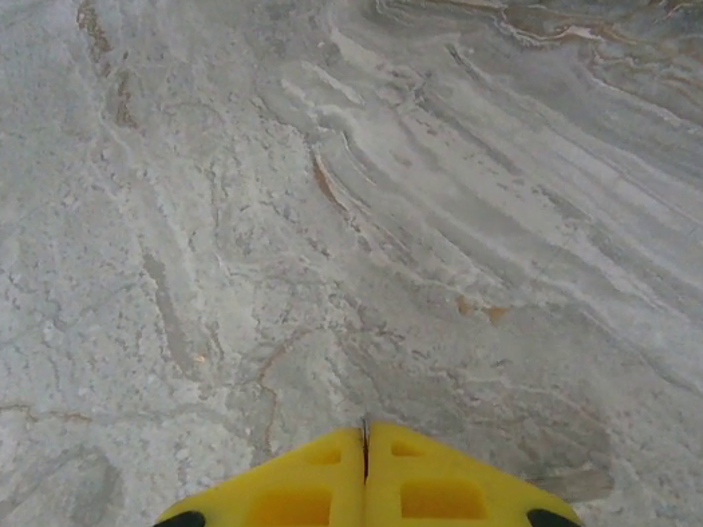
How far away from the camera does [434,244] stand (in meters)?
0.132

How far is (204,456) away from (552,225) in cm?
10.0

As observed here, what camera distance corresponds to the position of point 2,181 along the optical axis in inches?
7.81

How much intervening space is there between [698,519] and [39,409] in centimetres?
15.7

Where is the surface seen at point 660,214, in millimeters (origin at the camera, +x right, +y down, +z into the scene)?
(71, -11, 118)

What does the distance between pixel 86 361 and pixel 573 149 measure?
14.4 centimetres

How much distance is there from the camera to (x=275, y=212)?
15.2 centimetres

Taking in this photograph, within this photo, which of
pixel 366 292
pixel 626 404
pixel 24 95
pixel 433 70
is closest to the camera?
pixel 626 404

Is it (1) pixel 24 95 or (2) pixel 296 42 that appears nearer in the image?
(2) pixel 296 42

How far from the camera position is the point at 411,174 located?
144mm

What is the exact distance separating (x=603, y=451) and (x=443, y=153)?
83mm

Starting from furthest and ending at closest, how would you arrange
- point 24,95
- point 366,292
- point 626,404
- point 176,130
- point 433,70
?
point 24,95
point 176,130
point 433,70
point 366,292
point 626,404

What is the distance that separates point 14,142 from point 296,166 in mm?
129

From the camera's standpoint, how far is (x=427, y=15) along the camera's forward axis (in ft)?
0.562

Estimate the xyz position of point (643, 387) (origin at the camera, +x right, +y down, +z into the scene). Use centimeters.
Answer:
(5.9, 2.5, 10.4)

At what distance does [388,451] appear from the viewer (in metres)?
0.082

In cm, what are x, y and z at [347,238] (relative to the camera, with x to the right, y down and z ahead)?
(-0.1, -0.7, 14.1)

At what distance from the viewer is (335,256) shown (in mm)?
139

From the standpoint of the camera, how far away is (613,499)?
0.097 meters

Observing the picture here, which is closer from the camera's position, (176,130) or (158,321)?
(158,321)

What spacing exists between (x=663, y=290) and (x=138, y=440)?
0.420 feet

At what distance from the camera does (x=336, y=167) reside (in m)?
0.153

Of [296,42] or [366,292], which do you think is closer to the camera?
[366,292]
